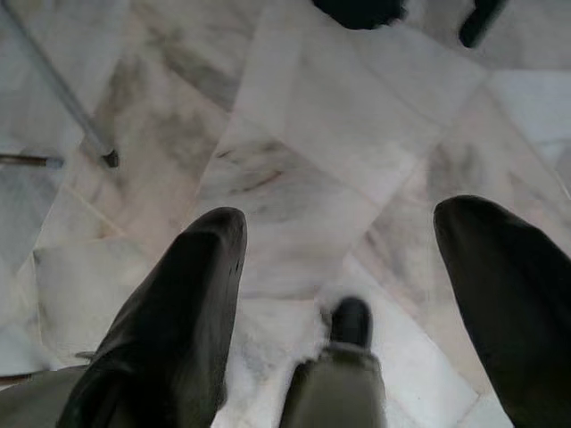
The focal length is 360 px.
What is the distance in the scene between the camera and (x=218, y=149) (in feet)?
2.392

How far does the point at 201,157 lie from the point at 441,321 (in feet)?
1.777

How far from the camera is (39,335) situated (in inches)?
31.71

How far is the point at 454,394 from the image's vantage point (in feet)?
1.968

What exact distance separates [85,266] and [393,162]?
67.7 centimetres

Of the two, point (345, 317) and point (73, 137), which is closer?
point (345, 317)

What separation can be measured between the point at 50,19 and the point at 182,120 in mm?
456

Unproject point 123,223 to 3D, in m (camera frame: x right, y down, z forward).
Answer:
(-0.340, 0.025, 0.770)

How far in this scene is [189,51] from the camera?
78.7 centimetres

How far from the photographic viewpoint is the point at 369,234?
649 mm

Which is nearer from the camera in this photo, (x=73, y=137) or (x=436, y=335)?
(x=436, y=335)

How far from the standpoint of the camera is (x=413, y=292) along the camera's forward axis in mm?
625

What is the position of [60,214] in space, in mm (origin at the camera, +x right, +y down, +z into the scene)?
(-505, 6, 817)

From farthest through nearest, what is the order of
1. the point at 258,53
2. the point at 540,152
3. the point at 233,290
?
the point at 258,53 > the point at 540,152 > the point at 233,290

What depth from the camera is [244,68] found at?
0.739 metres

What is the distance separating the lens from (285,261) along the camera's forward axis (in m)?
0.677

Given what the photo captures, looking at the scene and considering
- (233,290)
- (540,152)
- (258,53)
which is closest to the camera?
(233,290)

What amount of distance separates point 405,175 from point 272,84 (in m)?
0.312

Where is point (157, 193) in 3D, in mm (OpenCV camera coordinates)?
(-263, -39, 755)

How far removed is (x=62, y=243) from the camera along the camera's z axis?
2.656ft

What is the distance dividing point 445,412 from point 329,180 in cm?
43.9

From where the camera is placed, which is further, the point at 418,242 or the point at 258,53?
the point at 258,53

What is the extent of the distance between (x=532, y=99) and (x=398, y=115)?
0.723 ft
